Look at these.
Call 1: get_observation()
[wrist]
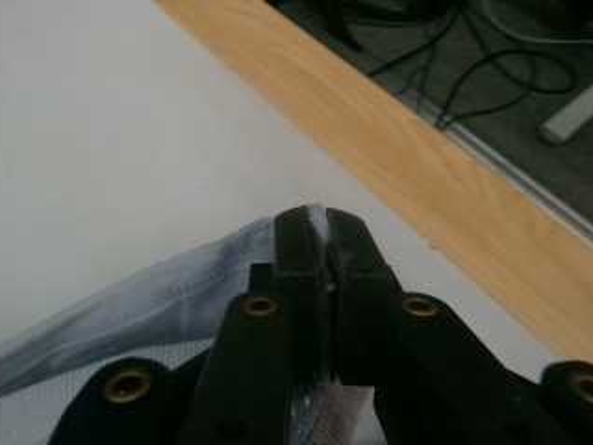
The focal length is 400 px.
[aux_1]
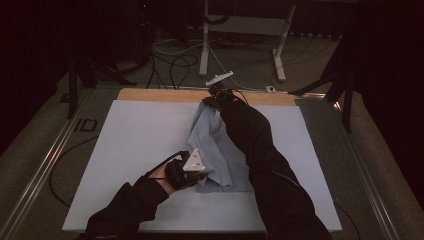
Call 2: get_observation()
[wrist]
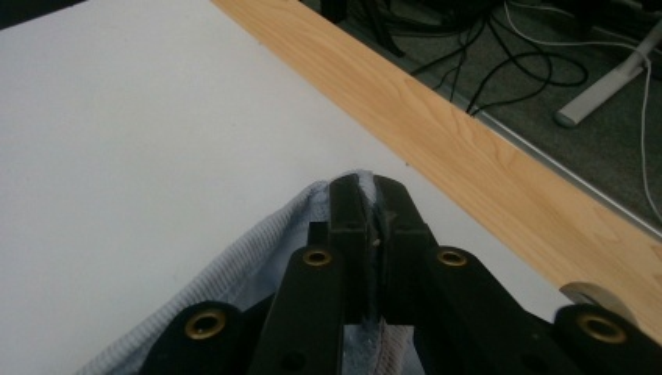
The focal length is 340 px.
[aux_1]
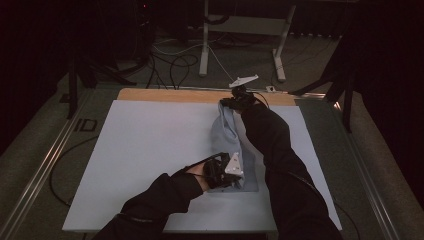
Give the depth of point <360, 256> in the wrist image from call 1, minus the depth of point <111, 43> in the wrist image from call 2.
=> -26.0 cm.
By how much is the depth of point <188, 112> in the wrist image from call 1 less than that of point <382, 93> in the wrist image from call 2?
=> 4.5 cm.
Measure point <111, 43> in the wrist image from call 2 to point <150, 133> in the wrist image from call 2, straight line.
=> 14.7 cm.
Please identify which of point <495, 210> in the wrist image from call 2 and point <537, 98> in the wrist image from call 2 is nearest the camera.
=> Point <495, 210> in the wrist image from call 2.
